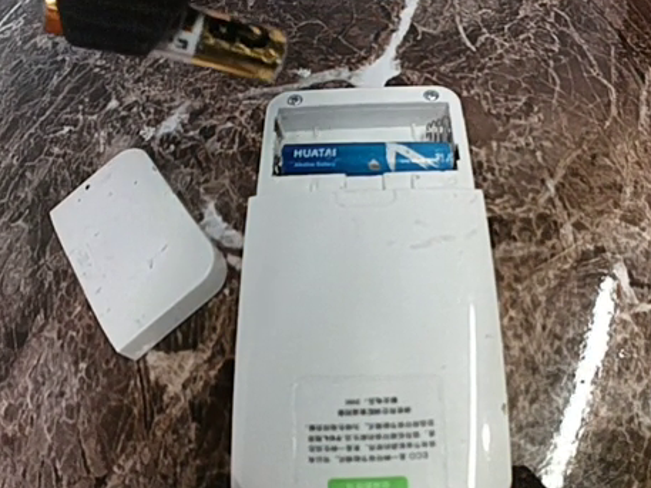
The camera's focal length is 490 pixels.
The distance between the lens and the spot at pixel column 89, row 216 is 5 inches.
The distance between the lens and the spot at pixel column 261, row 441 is 3 inches.
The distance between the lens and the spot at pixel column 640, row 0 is 6 inches.
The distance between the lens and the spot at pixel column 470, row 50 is 6 inches.
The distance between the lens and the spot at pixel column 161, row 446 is 4 inches.
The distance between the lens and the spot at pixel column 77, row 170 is 6 inches.
